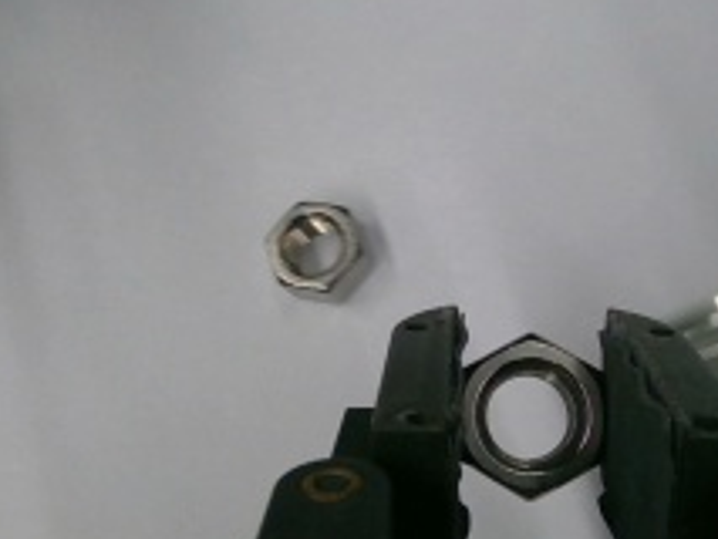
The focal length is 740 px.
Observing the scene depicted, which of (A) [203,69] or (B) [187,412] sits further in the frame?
(A) [203,69]

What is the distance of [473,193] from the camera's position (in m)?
0.176

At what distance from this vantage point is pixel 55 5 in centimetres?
22.0

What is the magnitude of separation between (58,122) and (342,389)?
108 mm

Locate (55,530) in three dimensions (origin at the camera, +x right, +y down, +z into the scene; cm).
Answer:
(-7.0, 6.2, 17.9)

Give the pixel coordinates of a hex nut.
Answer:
[527, 412]

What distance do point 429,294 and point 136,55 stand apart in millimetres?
105

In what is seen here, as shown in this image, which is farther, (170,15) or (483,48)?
(170,15)

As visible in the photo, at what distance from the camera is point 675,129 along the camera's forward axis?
167 mm

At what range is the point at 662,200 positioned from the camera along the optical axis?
0.164 meters

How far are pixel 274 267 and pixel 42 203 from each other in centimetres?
7.3

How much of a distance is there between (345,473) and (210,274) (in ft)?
0.397

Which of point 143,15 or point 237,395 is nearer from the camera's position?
point 237,395

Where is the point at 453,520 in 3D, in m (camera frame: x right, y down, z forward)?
(0.010, 0.027, 0.076)

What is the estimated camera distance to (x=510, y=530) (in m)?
0.153

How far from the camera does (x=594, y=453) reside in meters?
0.097

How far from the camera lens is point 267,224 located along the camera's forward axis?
0.187m

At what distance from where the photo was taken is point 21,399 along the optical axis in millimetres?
190
